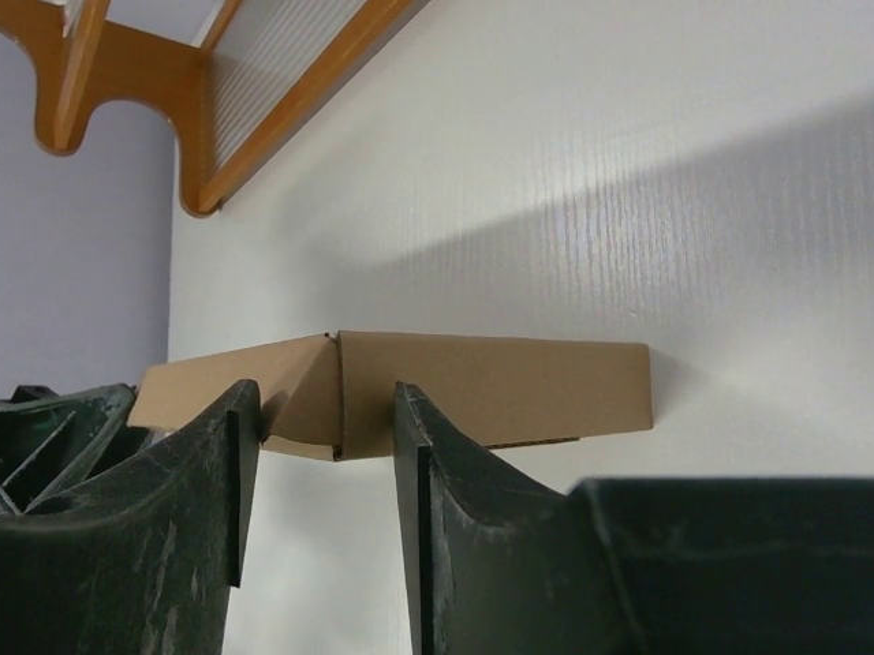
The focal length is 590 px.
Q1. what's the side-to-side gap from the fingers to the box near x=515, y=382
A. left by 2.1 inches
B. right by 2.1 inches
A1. B.

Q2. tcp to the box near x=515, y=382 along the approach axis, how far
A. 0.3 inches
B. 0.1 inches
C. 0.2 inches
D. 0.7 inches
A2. D.

